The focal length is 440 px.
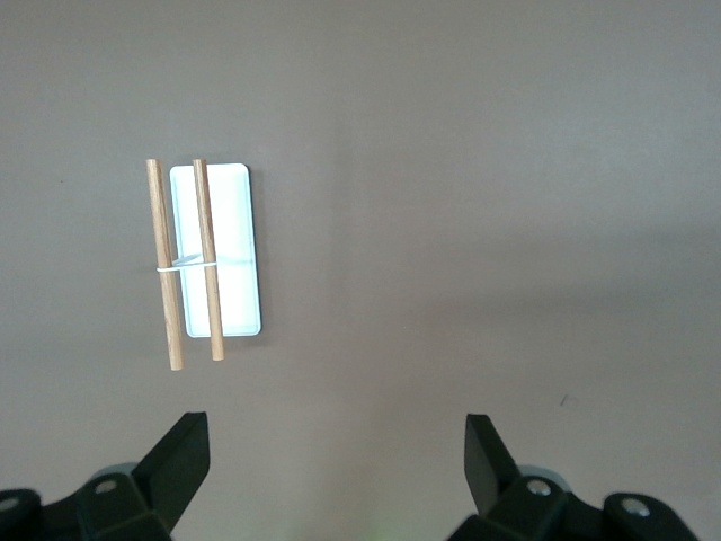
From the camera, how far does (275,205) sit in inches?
23.83

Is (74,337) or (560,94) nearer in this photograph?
(560,94)

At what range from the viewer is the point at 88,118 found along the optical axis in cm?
58.4

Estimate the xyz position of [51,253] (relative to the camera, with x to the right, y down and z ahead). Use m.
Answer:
(-0.445, -0.032, 0.615)

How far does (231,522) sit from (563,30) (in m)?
0.865

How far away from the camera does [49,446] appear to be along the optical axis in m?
0.665

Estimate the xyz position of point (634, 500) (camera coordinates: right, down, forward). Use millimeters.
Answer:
(61, 51, 98)

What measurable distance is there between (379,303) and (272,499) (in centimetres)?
35.8

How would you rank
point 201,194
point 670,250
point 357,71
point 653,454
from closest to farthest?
point 201,194 < point 357,71 < point 670,250 < point 653,454

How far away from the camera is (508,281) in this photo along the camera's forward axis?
2.050 feet

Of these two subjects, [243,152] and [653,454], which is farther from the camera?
[653,454]

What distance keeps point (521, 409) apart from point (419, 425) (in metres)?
0.155

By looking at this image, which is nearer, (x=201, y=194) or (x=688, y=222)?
(x=201, y=194)

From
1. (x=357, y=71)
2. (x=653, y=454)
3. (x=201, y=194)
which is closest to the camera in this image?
(x=201, y=194)

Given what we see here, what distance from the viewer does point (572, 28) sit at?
1.862ft

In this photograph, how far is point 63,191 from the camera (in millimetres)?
601

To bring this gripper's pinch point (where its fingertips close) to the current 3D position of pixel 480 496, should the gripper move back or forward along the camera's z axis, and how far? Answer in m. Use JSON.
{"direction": "back", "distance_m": 0.036}

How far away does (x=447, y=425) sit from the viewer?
0.663m

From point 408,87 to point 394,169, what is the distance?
4.27 inches

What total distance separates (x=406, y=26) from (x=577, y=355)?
52.1cm

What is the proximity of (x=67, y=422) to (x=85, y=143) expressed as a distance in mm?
415

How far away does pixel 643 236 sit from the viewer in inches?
24.20

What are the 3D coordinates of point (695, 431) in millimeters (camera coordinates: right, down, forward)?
(510, 240, 666)

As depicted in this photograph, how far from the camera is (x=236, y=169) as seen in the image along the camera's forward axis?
1.943ft

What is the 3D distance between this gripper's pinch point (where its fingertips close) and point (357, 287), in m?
0.463

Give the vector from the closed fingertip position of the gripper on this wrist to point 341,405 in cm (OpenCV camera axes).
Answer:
(-2.3, 13.3, 49.2)

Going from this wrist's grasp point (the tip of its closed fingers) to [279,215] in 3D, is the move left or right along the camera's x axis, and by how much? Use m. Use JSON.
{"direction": "left", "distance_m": 0.107}
